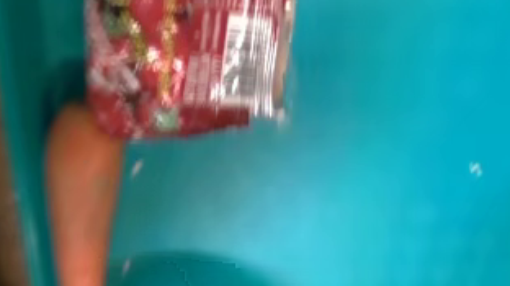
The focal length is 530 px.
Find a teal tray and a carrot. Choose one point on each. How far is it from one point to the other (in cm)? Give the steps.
Teal tray: pixel (463, 206), depth ≈ 24.7 cm
Carrot: pixel (85, 151), depth ≈ 19.7 cm
Difference across the image ≈ 16.3 cm
Depth difference = 24.7 - 19.7 = 5.0 cm
Straight-line distance = √(difference across the image² + depth difference²) = √(16.3² + 5.0²) = 17.0 cm
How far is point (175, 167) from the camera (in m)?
0.231
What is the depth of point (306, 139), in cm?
22.7
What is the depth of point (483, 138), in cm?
23.0
